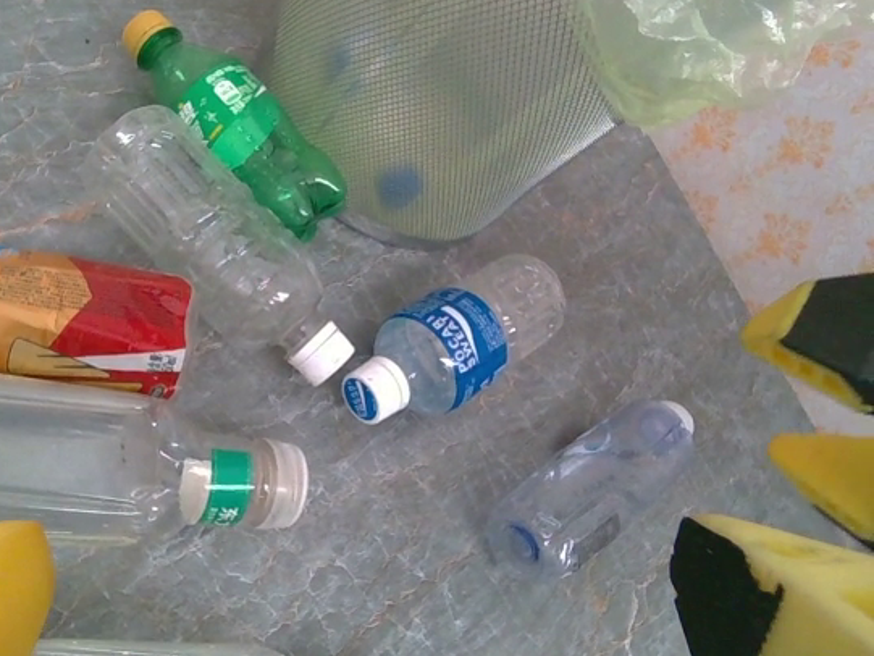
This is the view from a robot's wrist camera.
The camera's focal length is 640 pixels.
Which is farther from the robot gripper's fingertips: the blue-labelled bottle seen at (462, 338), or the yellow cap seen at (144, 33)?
the yellow cap
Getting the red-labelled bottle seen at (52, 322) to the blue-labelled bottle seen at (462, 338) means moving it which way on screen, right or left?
right
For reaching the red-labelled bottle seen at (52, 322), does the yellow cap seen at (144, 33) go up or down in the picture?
down
